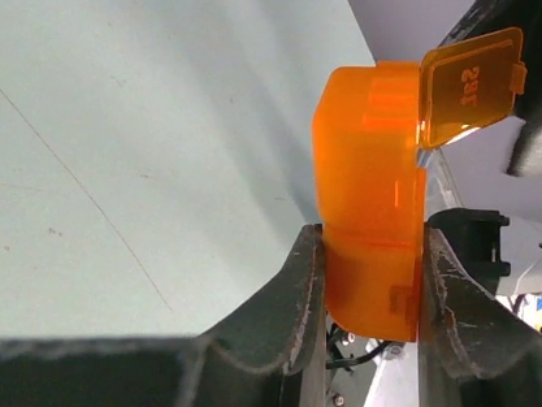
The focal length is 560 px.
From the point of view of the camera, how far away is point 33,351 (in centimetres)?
3.8

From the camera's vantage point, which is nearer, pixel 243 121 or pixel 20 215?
pixel 20 215

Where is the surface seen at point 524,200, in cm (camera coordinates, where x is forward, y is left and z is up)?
(79.9, -38.5, 0.2)

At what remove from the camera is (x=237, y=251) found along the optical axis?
17.58 inches

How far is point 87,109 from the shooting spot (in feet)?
1.195

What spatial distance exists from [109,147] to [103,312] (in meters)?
0.100

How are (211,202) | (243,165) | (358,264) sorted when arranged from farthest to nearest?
(243,165) > (211,202) > (358,264)

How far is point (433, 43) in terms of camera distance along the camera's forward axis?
71.6 cm

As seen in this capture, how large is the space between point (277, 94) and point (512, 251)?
255 mm

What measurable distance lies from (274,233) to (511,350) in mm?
418

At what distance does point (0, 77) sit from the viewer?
32.6cm

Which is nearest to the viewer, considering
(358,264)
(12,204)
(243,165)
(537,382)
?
(537,382)

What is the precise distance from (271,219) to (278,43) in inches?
6.75

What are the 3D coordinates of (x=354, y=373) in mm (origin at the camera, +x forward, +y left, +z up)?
(533, -80, -160)

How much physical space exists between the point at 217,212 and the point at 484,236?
233 mm

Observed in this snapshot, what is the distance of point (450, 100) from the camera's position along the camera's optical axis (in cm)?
13.3

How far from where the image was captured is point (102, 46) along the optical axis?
14.90 inches

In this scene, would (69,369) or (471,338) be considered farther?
(471,338)

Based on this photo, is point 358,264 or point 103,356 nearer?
point 103,356

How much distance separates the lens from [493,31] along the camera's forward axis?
155 millimetres

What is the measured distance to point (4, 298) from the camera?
312mm

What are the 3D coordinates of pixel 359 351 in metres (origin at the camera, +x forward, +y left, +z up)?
(0.534, -0.085, -0.141)

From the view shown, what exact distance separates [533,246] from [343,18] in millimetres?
349
